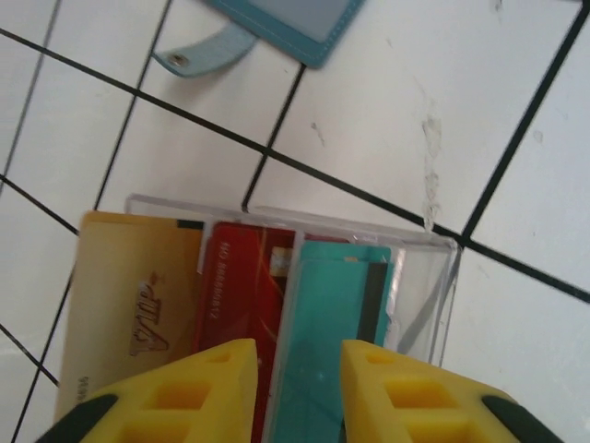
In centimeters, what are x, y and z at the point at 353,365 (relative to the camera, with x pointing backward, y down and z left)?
(-7.6, 3.0, -1.3)

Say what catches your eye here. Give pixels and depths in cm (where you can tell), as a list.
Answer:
- clear tray (419,278)
- teal card (336,333): 12.2 cm

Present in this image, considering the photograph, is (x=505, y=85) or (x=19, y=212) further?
(x=19, y=212)

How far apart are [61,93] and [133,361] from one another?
0.684 ft

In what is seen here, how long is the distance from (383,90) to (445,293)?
3.59 inches

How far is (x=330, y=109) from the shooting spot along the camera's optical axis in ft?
0.562

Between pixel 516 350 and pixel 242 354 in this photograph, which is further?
pixel 516 350

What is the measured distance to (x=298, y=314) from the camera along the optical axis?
4.64 inches

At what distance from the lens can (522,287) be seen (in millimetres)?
139

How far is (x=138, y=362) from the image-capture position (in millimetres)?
133

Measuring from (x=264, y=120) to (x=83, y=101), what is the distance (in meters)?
0.139

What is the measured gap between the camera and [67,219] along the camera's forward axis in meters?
0.243

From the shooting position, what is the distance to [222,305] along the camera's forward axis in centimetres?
12.4

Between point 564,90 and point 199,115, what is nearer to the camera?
point 564,90

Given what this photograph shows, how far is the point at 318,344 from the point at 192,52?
0.483 feet

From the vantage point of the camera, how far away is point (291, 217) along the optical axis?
0.177 metres

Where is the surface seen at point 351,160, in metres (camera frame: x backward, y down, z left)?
(-0.167, -0.029, -0.027)

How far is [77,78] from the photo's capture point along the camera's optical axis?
9.53 inches
